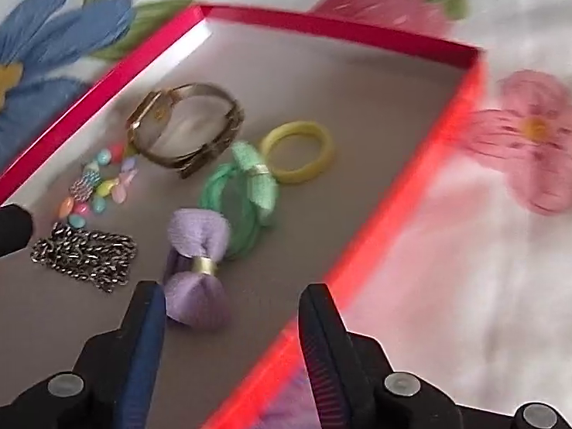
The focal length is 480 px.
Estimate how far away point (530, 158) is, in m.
0.185
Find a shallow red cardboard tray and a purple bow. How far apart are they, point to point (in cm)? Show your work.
Shallow red cardboard tray: at (279, 362), depth ≈ 14.4 cm
Purple bow: at (197, 233), depth ≈ 19.5 cm
Gap across the image ≈ 4.6 cm
Depth gap = 19.5 - 14.4 = 5.1 cm
Distance = sqrt(gap across the image^2 + depth gap^2) = sqrt(4.6^2 + 5.1^2) = 6.9 cm
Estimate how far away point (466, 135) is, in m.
0.204
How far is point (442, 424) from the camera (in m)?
0.065
